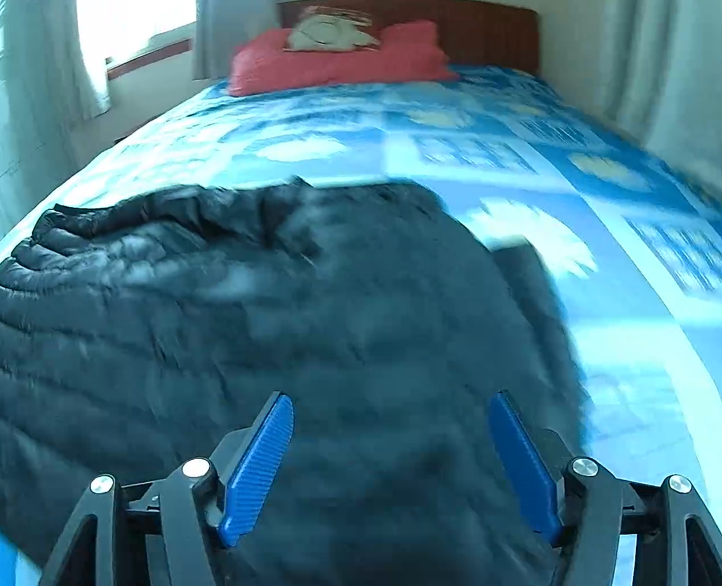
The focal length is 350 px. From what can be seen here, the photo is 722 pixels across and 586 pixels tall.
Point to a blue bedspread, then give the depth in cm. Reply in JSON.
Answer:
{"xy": [648, 295], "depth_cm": 23.2}

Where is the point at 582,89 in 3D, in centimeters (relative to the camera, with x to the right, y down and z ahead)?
(69.1, -67.6, 82.8)

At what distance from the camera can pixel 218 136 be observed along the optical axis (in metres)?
0.637

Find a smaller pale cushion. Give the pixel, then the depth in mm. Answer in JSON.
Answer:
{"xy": [330, 32], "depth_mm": 1013}

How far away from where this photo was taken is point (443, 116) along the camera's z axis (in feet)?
2.102

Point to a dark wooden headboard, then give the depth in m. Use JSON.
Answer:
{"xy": [478, 26], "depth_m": 1.137}

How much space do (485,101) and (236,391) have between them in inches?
36.37

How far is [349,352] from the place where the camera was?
0.636ft

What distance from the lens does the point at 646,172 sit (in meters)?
0.446

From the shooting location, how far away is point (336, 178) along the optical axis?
40.6 cm

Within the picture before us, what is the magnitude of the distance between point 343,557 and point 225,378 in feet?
0.387

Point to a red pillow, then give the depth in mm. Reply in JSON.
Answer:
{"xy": [334, 63], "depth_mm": 1019}

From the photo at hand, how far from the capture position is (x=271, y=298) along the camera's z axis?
0.228 m

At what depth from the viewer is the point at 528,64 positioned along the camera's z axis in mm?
1189

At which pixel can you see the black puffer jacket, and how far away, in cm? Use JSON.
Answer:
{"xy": [220, 329], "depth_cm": 21.3}

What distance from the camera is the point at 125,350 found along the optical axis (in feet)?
0.672

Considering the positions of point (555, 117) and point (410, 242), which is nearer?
point (410, 242)

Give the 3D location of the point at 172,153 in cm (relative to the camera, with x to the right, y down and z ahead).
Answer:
(-38.2, -28.0, 59.3)

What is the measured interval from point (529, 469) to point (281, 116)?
2.608 feet

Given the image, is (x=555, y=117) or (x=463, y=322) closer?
(x=463, y=322)

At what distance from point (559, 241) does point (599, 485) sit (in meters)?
0.293
